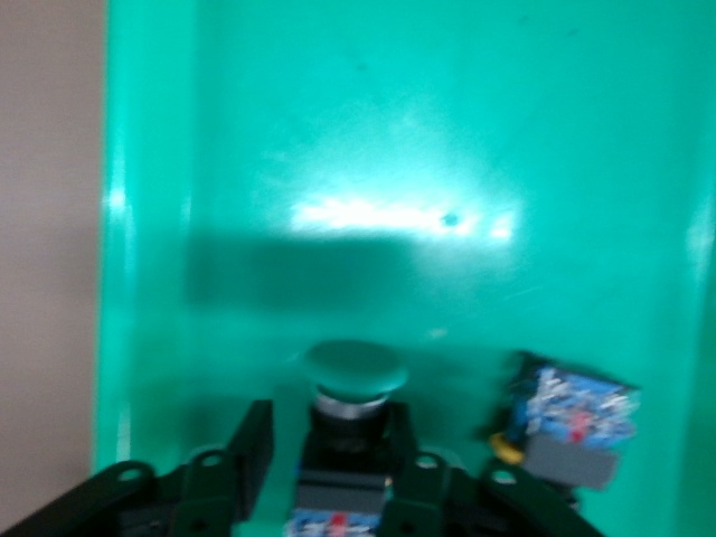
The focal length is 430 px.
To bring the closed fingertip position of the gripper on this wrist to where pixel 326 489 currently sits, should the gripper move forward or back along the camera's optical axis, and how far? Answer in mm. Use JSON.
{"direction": "back", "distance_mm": 21}

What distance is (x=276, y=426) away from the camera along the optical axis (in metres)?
0.181

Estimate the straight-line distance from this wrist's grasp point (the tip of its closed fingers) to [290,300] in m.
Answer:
0.053

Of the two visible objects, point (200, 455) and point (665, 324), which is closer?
point (200, 455)

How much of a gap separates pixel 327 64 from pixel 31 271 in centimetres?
14.8

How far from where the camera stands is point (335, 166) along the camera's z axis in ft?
0.572

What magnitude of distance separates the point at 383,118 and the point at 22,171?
148 millimetres

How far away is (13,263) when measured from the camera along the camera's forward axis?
0.579 feet

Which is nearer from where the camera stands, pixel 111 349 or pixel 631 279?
pixel 111 349

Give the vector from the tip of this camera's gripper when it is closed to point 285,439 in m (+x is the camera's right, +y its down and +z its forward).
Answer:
(-0.021, 0.011, 0.018)

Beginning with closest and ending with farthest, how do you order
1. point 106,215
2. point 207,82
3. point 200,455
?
point 200,455, point 106,215, point 207,82

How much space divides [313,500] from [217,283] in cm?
9.0

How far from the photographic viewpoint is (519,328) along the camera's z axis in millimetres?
179

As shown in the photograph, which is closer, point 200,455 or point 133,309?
point 200,455

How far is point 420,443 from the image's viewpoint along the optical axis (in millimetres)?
182

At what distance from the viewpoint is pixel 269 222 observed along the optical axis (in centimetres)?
17.6

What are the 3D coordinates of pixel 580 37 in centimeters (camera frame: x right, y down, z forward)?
(8.7, -9.3, 17.1)

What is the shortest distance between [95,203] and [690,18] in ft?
0.817

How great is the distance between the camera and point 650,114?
0.172 m

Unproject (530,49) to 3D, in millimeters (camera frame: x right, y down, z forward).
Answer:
(68, -88, 171)

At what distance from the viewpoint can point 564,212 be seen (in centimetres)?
17.5

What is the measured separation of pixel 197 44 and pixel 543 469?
20.9 cm

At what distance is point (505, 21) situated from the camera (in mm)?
170

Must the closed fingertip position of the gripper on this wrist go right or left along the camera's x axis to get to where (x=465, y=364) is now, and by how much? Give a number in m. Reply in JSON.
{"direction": "right", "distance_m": 0.055}

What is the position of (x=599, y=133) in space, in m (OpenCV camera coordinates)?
(0.096, -0.055, 0.173)

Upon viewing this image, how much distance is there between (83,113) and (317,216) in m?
0.103

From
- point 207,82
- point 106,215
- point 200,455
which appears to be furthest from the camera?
point 207,82
